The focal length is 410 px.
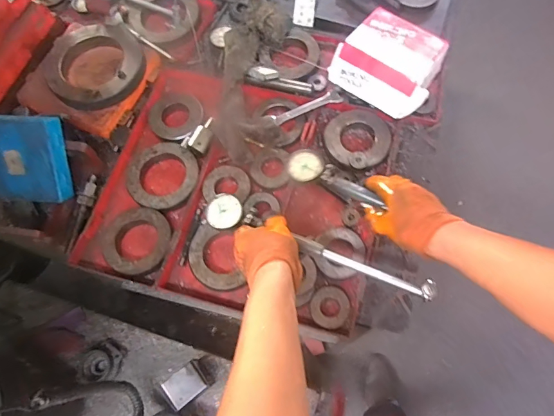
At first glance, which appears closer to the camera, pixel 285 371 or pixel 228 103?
pixel 285 371

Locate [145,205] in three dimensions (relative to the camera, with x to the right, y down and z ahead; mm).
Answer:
(-215, -5, 689)

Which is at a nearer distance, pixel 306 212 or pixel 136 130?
pixel 306 212

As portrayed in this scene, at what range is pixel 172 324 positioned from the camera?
146.3cm

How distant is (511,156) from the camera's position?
162.8cm

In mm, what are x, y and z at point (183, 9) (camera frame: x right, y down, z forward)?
(-184, -393, 824)

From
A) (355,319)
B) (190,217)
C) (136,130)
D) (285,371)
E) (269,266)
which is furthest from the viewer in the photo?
(136,130)

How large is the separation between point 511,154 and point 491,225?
1.117 feet

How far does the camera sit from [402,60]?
658 millimetres

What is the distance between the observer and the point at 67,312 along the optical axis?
1238 mm

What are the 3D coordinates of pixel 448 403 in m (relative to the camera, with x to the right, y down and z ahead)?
(0.560, 0.636, 1.289)

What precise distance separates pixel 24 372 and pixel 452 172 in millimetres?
1490

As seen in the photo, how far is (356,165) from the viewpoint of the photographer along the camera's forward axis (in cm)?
67.0

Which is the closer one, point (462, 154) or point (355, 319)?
point (355, 319)

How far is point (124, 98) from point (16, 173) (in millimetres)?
208

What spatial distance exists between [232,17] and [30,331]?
3.333 ft

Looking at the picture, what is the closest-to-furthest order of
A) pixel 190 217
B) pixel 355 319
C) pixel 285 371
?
pixel 285 371
pixel 355 319
pixel 190 217

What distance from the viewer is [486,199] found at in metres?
1.556

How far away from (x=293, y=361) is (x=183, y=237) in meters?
0.328

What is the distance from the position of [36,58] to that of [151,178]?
316 mm

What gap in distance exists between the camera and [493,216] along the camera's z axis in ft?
5.041

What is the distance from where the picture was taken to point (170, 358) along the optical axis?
117.9cm

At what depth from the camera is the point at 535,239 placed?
1533mm
